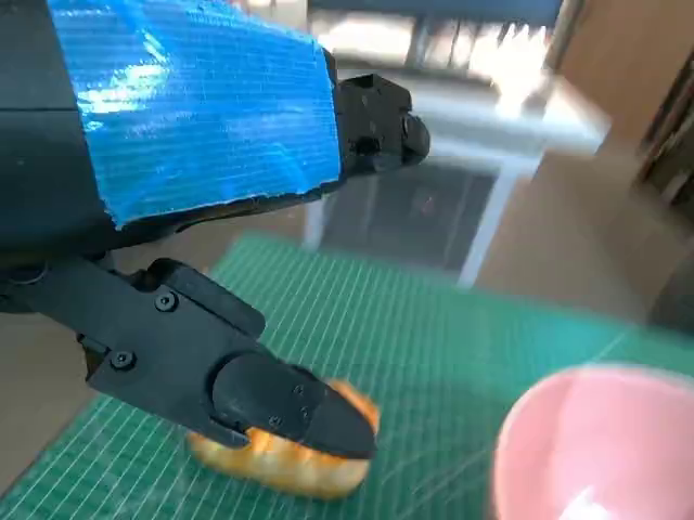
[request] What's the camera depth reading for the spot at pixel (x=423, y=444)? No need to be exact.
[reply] The camera is 0.28 m from the spot at pixel (x=423, y=444).
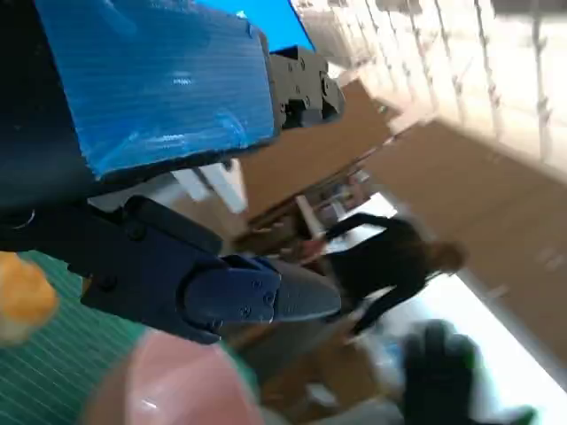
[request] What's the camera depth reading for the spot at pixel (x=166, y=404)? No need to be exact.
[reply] The camera is 0.36 m from the spot at pixel (x=166, y=404).
